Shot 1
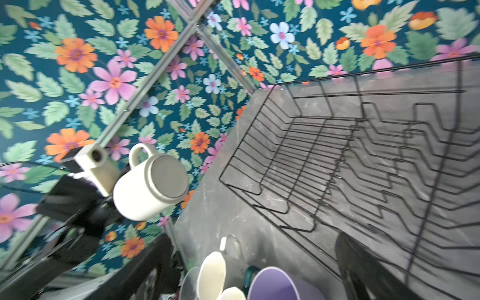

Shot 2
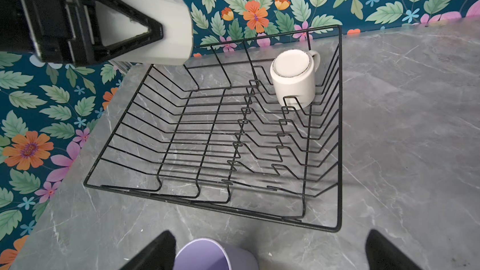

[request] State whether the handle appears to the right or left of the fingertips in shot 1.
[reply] Left.
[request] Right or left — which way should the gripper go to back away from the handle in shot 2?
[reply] Left.
